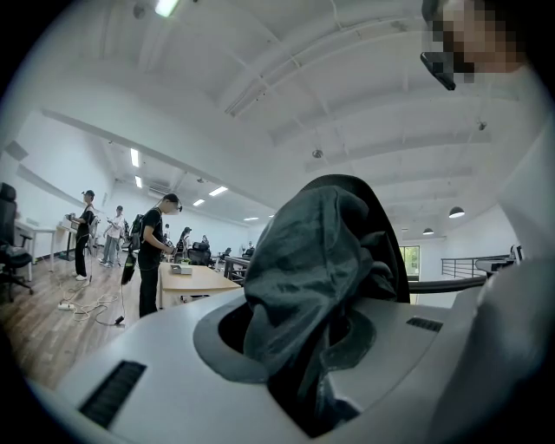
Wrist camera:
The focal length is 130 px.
<question>Could you tell me how far apart point x=270, y=185 and point x=183, y=116 really are, in cm?</question>
<answer>Somewhere around 198 centimetres.</answer>
<question>What's the as-the-crow-flies distance from point x=332, y=154 to point x=375, y=159, in cm?</question>
<answer>Best guess: 124 centimetres.</answer>
<question>What's the spatial distance between point x=196, y=263 and point x=286, y=165, in cm?</question>
<answer>It comes to 316 centimetres.</answer>
<question>Point x=286, y=165 vs point x=270, y=185: how much deeper into the scene is the first, in cm?</question>
<answer>That's about 44 centimetres.</answer>
